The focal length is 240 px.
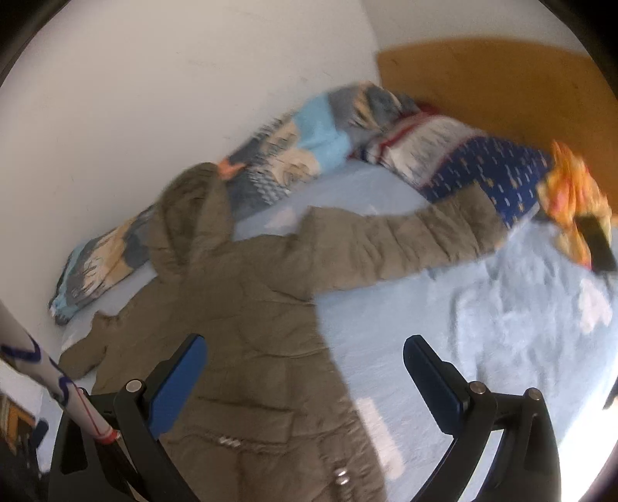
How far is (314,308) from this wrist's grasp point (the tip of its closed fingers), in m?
0.206

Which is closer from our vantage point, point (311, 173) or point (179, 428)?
point (179, 428)

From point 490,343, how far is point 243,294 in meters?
0.368

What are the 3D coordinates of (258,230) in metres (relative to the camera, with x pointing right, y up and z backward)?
(-0.126, 0.096, -0.629)

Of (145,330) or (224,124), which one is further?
(224,124)

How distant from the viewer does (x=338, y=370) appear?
0.274m

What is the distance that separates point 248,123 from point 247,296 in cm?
94.7

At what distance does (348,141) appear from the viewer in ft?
2.128

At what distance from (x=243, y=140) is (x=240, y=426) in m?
1.126

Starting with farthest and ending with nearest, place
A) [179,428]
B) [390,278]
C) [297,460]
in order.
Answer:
[390,278], [179,428], [297,460]

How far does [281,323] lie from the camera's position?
1.064 feet

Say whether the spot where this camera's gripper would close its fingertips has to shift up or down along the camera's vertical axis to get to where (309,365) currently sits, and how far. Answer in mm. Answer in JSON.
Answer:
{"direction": "down", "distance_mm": 78}

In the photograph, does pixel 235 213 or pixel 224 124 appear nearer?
pixel 235 213

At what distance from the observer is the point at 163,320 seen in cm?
41.9

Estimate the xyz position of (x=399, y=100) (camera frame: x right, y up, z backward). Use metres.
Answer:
(0.355, 0.622, -0.676)

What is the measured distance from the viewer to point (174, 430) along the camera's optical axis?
0.227 metres

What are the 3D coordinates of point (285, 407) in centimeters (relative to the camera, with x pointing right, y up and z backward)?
(-2.1, -15.5, -22.6)

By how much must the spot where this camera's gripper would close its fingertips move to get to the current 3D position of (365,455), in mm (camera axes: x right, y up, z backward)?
(56, -139, -34)

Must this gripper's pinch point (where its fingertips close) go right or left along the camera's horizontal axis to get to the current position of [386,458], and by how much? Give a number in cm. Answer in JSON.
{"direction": "right", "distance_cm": 8.4}

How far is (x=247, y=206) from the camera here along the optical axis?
665 mm

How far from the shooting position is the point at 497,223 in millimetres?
324

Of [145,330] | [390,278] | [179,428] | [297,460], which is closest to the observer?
[297,460]

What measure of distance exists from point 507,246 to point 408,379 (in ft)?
1.008

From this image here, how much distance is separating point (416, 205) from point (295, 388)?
0.471 metres

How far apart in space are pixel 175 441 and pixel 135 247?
699 mm

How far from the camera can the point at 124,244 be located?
671 millimetres

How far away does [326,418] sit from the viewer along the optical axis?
204 millimetres
